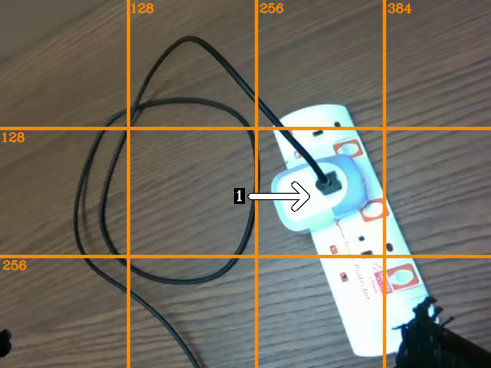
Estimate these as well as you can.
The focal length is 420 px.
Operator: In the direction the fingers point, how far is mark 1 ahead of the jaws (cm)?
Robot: approx. 21.5cm
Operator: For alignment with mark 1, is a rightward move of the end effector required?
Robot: yes
